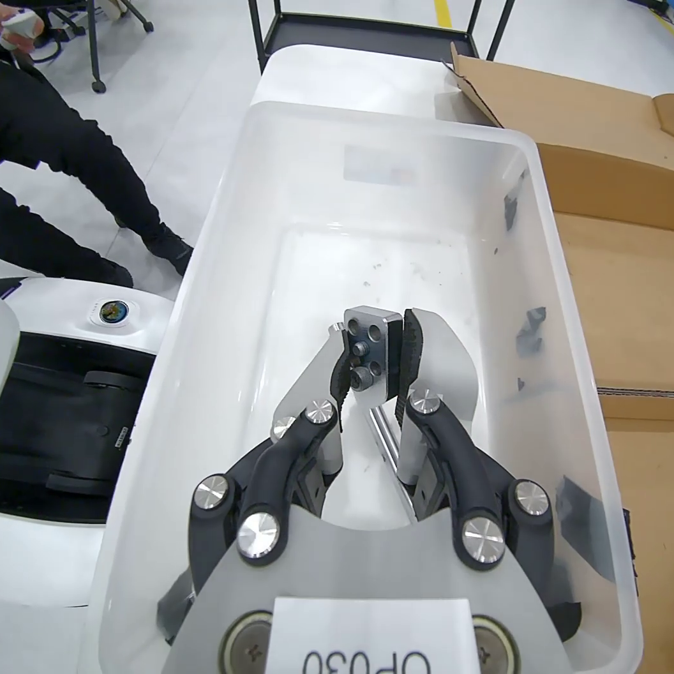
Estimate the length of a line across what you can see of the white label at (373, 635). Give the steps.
Real size ≈ 3.2 cm
Edges: (270, 635), (474, 635)
Apparent size = 474 − 270 = 204 px
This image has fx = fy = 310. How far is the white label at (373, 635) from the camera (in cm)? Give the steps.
Distance = focal length × real size ÷ apparent size = 310 × 3.2 ÷ 204 = 4.9 cm
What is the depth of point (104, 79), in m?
1.356
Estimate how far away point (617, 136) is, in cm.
32.1
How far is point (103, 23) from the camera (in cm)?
154.6
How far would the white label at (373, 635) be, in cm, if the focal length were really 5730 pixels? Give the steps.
Distance = focal length × real size ÷ apparent size = 5730 × 3.2 ÷ 204 = 89.9 cm
